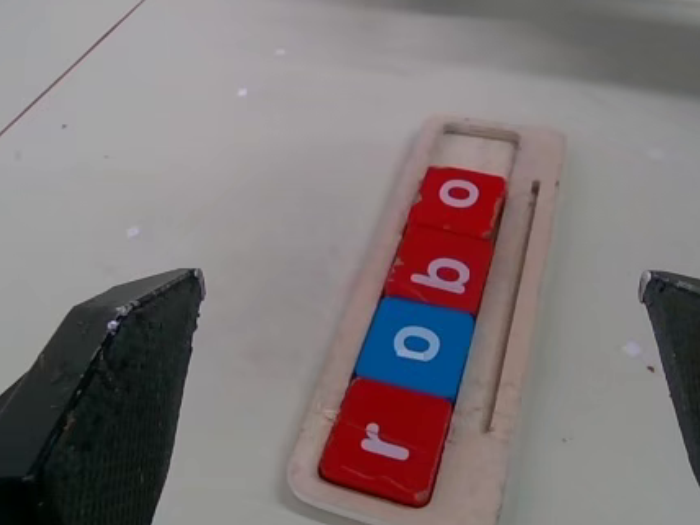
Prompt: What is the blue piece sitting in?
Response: a wooden tray

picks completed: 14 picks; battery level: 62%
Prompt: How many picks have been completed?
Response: 14 picks

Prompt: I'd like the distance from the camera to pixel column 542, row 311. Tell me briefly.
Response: Somewhere near 20.8 cm.

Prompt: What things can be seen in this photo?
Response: A wooden tray with three red letter tiles and one blue letter tile, on a pale surface, with two black gripper fingers at the edges.

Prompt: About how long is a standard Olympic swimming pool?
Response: An Olympic swimming pool is 50 metres long.

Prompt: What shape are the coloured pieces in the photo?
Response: roughly square

